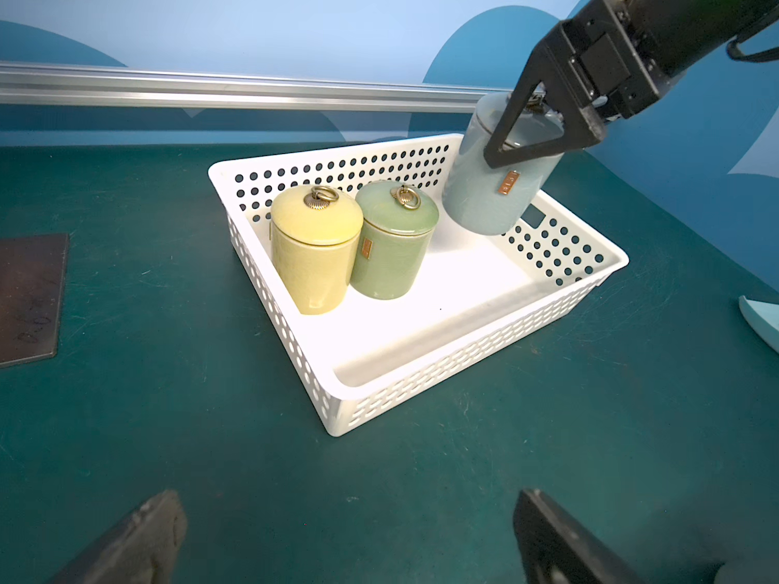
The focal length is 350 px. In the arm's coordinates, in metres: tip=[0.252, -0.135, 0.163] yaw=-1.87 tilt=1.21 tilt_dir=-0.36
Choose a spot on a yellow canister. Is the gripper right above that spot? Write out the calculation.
Yellow canister: pixel (317, 247)
Going straight down, the gripper lands at: (309, 573)
Gap right in the picture: about -0.014 m, ignoring height (the point only appears right of the landing spot because of the viewpoint)
Gap up in the picture: about 0.184 m
Picture right, in the arm's axes = (cos(yaw), sin(yaw)) = (cos(-1.87), sin(-1.87)) = (-0.295, -0.956)
Picture up, in the arm's axes = (-sin(yaw), cos(yaw)) = (0.956, -0.295)
Move = gap right * picture right + gap up * picture up = -0.014 * (-0.295, -0.956) + 0.184 * (0.956, -0.295) = (0.180, -0.041) m
New position = tip + move = (0.252, -0.135) + (0.180, -0.041) = (0.432, -0.176) m
Distance to move = sqrt(0.180^2 + (-0.041)^2) = 0.185 m
Lined up (within 0.02 m)? 0.185 >= 0.02, so no
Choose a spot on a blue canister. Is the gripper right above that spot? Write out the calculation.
Blue canister: pixel (488, 194)
Going straight down, the gripper lands at: (309, 573)
Gap right in the picture: about 0.125 m
Gap up in the picture: about 0.233 m
Picture right, in the arm's axes = (cos(yaw), sin(yaw)) = (cos(-1.87), sin(-1.87)) = (-0.295, -0.956)
Picture up, in the arm's axes = (-sin(yaw), cos(yaw)) = (0.956, -0.295)
Move = gap right * picture right + gap up * picture up = 0.125 * (-0.295, -0.956) + 0.233 * (0.956, -0.295) = (0.186, -0.188) m
New position = tip + move = (0.252, -0.135) + (0.186, -0.188) = (0.438, -0.323) m
Distance to move = sqrt(0.186^2 + (-0.188)^2) = 0.264 m
Lined up (within 0.02 m)? 0.264 >= 0.02, so no
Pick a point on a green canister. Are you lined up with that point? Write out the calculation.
Green canister: pixel (390, 247)
Going straight down, the gripper lands at: (309, 573)
Gap right in the picture: about 0.049 m
Gap up in the picture: about 0.210 m
Picture right, in the arm's axes = (cos(yaw), sin(yaw)) = (cos(-1.87), sin(-1.87)) = (-0.295, -0.956)
Picture up, in the arm's axes = (-sin(yaw), cos(yaw)) = (0.956, -0.295)
Move = gap right * picture right + gap up * picture up = 0.049 * (-0.295, -0.956) + 0.210 * (0.956, -0.295) = (0.186, -0.109) m
New position = tip + move = (0.252, -0.135) + (0.186, -0.109) = (0.438, -0.244) m
Distance to move = sqrt(0.186^2 + (-0.109)^2) = 0.216 m
Lined up (within 0.02 m)? 0.216 >= 0.02, so no
